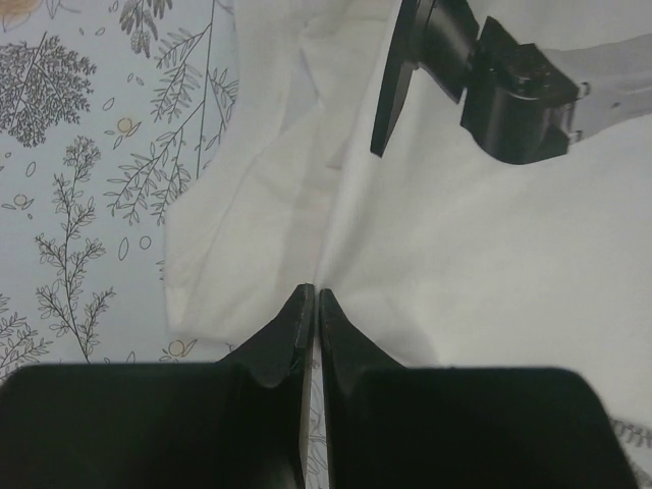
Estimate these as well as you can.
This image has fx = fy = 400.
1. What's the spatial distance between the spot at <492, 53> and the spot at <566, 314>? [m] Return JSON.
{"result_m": 0.129}
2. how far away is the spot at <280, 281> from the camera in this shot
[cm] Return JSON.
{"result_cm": 19.0}
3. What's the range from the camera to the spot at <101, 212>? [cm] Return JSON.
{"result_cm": 20.1}
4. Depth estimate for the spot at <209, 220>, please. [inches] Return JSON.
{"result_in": 7.9}
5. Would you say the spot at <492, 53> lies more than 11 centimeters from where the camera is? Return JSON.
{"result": true}
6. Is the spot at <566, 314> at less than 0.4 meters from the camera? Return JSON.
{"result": true}
